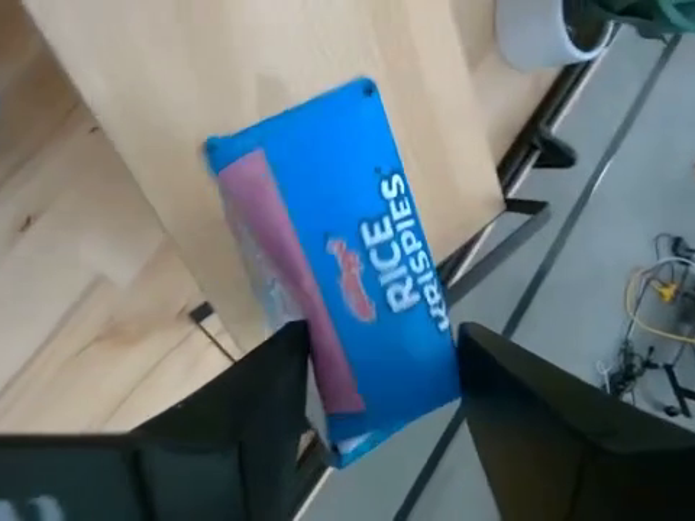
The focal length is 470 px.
<question>Say which is nearer to the lens: point column 588, row 287 or the blue carton at column 335, row 261.</question>
<answer>The closer one is the blue carton at column 335, row 261.</answer>
<question>quick q: point column 584, row 222 under 15 feet from the cam?</question>
<answer>Yes</answer>
<question>Find which of point column 579, row 64 and point column 621, row 68 lies farther from the camera.</question>
<answer>Point column 621, row 68, by depth.</answer>
<question>Let me know the depth of point column 508, row 394.</question>
<answer>Approximately 0.3 feet.</answer>
<question>How far away from the viewer does point column 511, row 323 sit?</question>
<answer>Roughly 6.8 feet from the viewpoint.</answer>
<question>Guess how far point column 41, row 168 is from the lens.</question>
<answer>1.0 feet from the camera.</answer>
